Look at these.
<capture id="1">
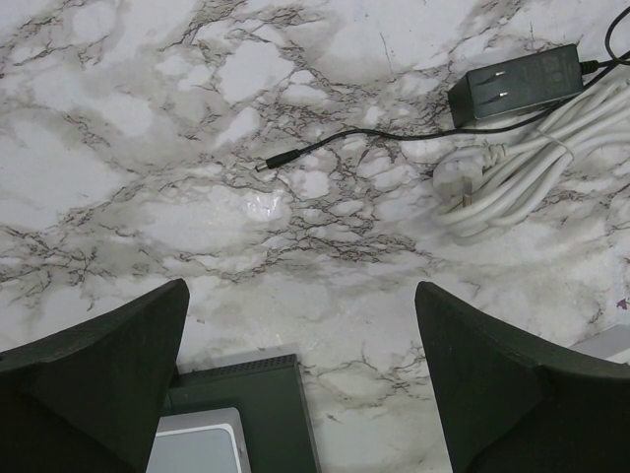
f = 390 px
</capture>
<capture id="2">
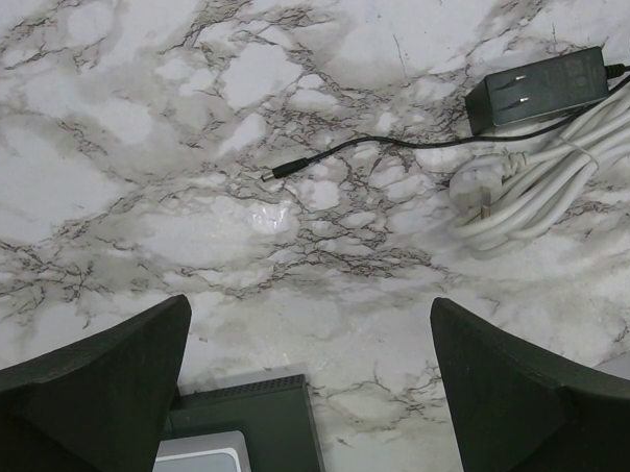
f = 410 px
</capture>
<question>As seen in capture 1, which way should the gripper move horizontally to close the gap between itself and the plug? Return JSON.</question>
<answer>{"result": "right"}</answer>
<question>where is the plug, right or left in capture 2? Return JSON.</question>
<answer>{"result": "right"}</answer>
